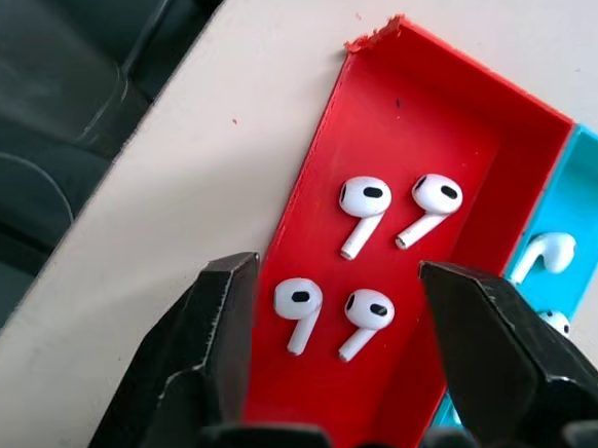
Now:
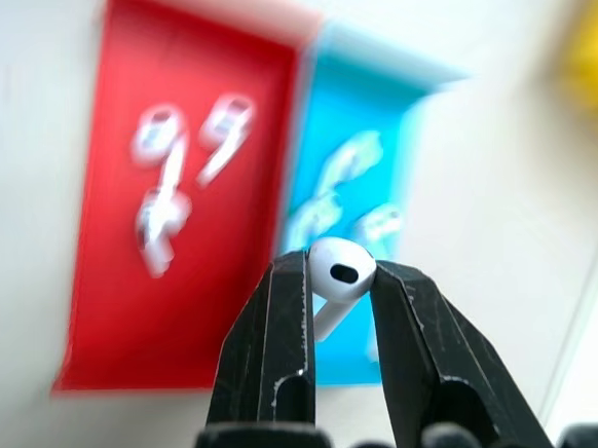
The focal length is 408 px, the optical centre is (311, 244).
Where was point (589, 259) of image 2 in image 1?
out of view
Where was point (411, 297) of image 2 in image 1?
on the gripper
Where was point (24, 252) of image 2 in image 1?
hidden
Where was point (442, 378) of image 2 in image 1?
on the gripper
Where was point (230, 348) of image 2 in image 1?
on the gripper
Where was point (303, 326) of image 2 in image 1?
on the gripper
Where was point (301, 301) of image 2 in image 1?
on the gripper
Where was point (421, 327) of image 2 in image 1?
on the gripper
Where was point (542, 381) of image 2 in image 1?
out of view
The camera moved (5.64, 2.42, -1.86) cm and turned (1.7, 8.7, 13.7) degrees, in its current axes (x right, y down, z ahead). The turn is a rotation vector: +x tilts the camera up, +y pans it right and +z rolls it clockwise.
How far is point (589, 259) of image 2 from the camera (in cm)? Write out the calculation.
In image 1: out of view, so can't triangulate
Estimated depth ≈ 29.9 cm
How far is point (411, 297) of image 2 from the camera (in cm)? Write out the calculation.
In image 1: it moves with the camera, so can't triangulate
Estimated depth ≈ 7.7 cm
